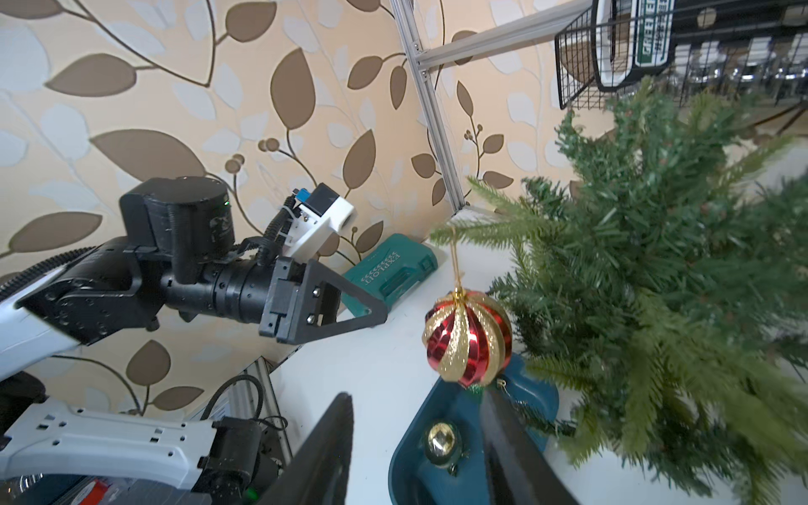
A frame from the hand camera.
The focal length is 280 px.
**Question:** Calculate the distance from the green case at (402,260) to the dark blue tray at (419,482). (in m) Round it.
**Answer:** It's about 0.45 metres.

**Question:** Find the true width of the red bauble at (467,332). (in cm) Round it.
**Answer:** 7 centimetres, roughly.

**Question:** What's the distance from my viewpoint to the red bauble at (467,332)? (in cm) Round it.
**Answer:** 23 centimetres, roughly.

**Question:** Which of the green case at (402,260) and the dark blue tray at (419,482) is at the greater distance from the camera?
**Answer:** The green case sits farther back.

